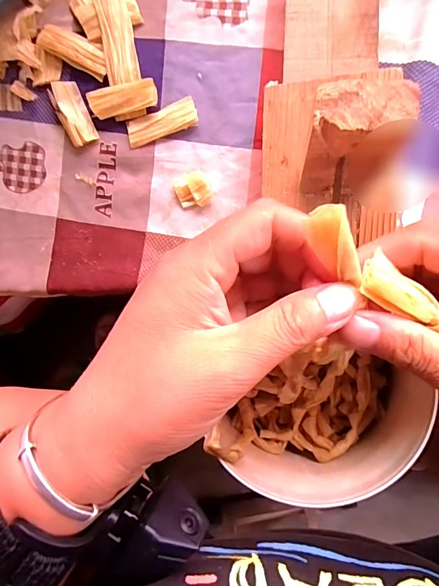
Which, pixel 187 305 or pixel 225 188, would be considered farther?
pixel 225 188

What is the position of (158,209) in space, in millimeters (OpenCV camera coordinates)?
(-49, -66, 303)

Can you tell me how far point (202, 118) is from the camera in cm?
29.4

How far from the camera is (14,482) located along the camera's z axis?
15.5cm

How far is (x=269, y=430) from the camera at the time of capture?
0.50 m

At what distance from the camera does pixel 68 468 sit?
14.6cm

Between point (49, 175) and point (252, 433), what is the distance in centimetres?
36.5

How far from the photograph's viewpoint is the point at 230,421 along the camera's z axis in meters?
0.51

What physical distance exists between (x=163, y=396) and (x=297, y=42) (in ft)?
0.85

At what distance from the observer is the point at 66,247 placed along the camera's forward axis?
0.31 m

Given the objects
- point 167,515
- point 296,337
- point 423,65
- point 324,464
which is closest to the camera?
point 296,337

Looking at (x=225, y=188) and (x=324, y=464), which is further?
(x=324, y=464)

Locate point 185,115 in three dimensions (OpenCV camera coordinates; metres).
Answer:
(-0.026, -0.135, 0.289)

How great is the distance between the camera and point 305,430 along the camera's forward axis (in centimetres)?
49.8

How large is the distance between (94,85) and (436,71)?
0.837ft

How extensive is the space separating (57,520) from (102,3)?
0.34 m

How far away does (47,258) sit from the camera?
316 mm

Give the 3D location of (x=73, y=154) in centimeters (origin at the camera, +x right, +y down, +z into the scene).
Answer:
(-11.9, -11.3, 31.2)

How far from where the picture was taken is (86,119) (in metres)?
0.30

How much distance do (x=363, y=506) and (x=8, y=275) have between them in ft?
2.17

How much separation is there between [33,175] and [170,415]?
0.878 ft

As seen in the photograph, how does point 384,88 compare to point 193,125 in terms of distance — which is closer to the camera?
point 384,88

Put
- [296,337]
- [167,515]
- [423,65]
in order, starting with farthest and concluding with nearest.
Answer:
[423,65], [167,515], [296,337]
